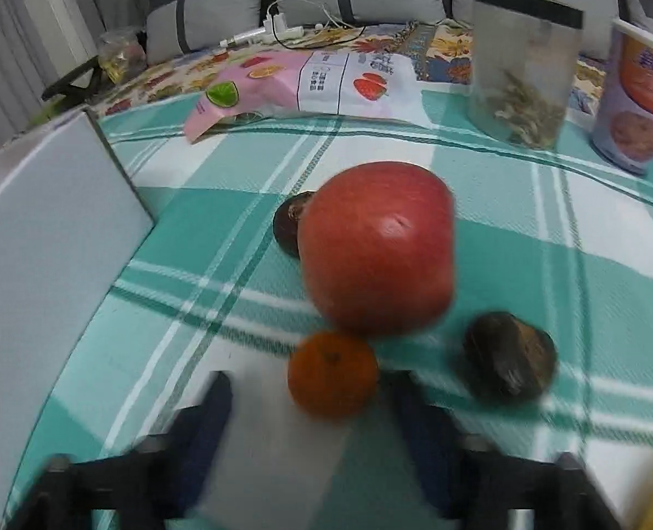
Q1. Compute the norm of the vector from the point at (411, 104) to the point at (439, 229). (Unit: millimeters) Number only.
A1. 184

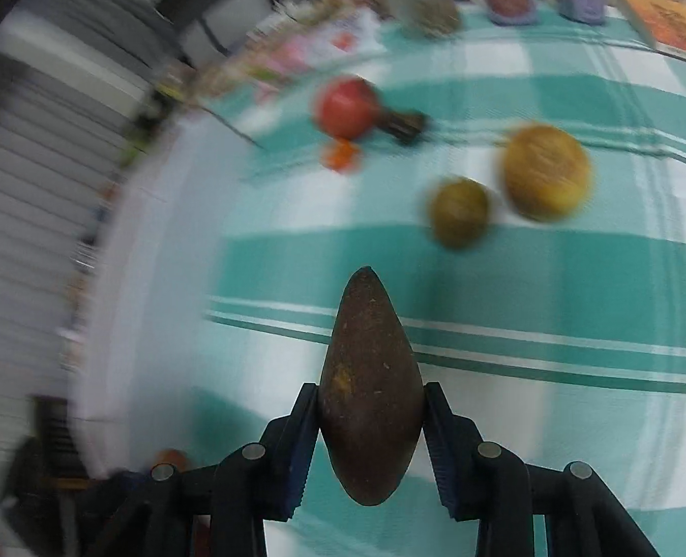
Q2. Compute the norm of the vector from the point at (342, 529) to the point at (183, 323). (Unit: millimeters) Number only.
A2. 278

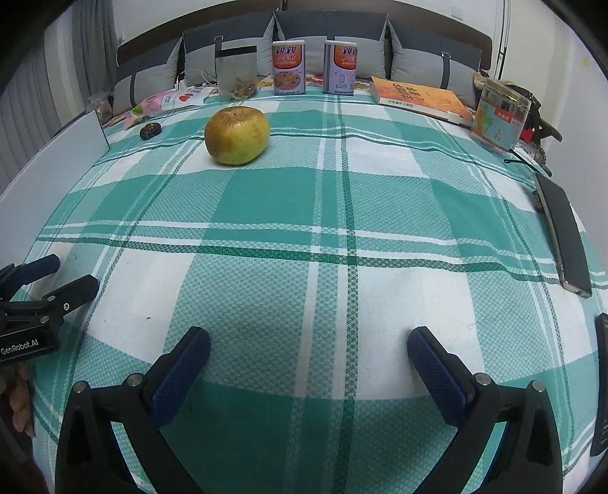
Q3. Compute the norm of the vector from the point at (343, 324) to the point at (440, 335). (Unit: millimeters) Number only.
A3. 54

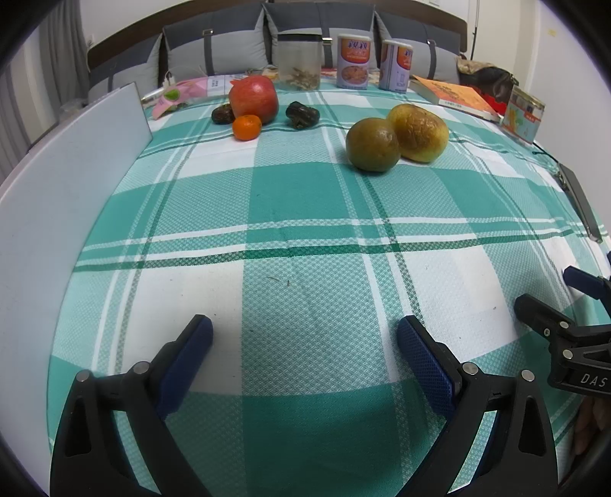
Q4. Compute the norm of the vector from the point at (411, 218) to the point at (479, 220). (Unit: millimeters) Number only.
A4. 71

